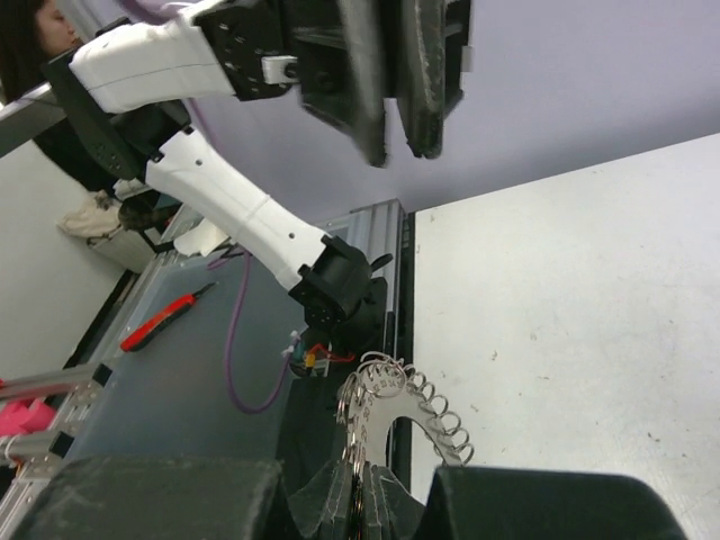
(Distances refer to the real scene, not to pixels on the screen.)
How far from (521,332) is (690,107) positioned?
44.2cm

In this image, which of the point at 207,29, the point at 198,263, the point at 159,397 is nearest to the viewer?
the point at 207,29

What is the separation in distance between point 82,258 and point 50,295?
29.5cm

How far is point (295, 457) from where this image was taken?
0.486m

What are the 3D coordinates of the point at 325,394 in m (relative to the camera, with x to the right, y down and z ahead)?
(-0.038, 0.150, 0.529)

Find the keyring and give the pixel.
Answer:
(374, 417)

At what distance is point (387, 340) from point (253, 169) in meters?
0.409

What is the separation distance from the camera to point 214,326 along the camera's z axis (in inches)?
28.32

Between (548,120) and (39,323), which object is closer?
(548,120)

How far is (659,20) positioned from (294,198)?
23.26 inches

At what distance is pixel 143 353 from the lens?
0.747 m

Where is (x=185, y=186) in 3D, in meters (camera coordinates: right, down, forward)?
(-0.172, -0.082, 0.439)

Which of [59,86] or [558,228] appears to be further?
[558,228]

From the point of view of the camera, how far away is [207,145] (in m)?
0.455

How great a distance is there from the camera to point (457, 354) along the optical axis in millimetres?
499

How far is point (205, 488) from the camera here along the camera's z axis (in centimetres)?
3.8

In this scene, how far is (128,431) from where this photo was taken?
628mm

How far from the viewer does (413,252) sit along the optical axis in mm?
656
